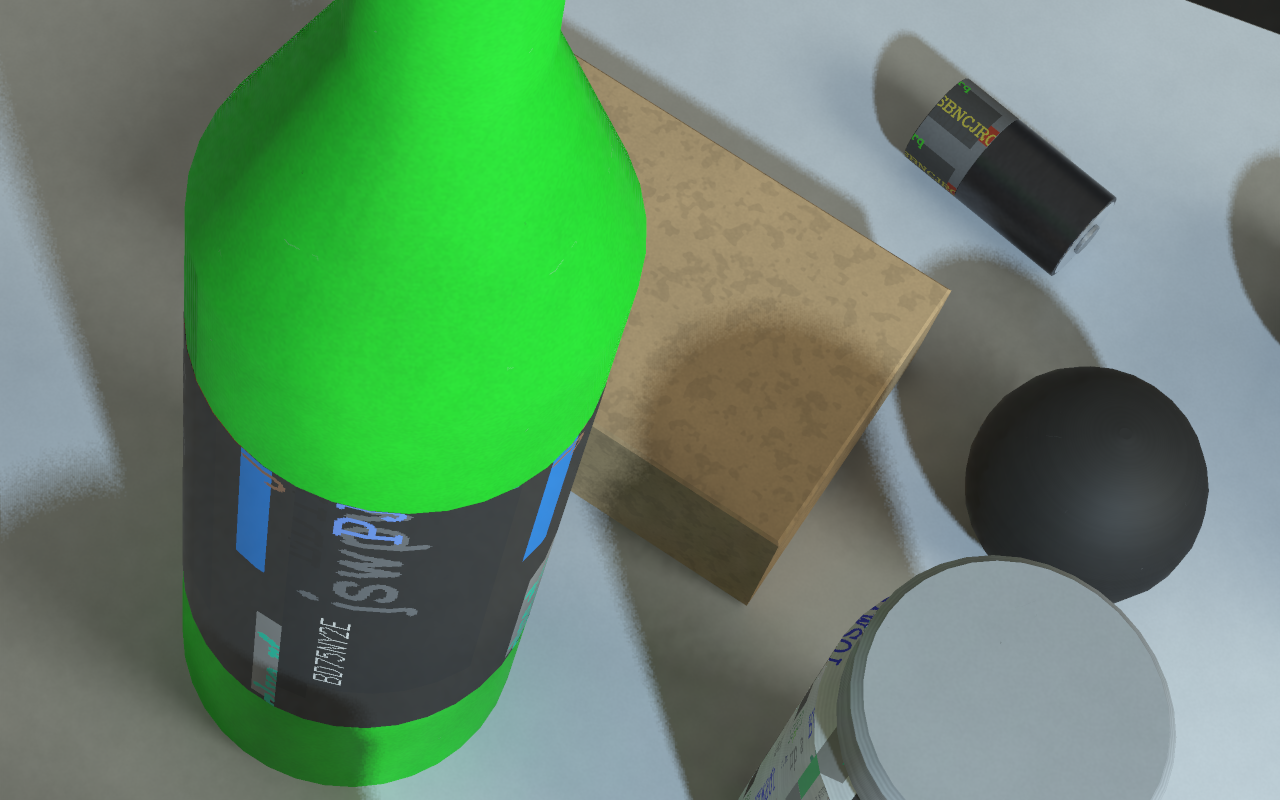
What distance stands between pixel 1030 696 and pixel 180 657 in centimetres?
20.2

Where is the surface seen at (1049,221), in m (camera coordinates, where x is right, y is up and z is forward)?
(0.104, 0.045, 0.629)

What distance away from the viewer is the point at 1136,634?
0.476 metres

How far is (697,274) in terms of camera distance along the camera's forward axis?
0.587 metres

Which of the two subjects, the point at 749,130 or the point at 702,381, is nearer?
the point at 702,381

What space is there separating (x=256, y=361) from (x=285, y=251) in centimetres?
2.3

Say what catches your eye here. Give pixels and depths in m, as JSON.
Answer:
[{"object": "ball", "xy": [1089, 479], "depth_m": 0.560}]

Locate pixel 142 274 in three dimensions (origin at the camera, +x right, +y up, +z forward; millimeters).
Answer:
(-121, 31, 605)

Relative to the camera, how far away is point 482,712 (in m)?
0.555

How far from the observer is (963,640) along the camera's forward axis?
46.9cm

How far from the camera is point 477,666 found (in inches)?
20.19

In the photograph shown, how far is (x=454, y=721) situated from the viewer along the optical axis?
1.768ft

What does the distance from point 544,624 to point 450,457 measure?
0.592 ft

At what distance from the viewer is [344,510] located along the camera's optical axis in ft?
1.392

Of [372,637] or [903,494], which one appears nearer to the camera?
[372,637]

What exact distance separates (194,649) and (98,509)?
0.054 metres

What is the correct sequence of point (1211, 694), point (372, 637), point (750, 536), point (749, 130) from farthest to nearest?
1. point (749, 130)
2. point (1211, 694)
3. point (750, 536)
4. point (372, 637)

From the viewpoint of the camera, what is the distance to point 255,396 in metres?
0.404
